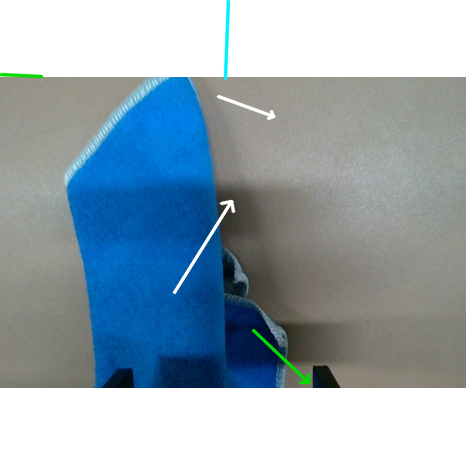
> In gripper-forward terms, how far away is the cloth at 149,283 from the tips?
It's 14 mm.
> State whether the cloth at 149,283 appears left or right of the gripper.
Left, no doubt.
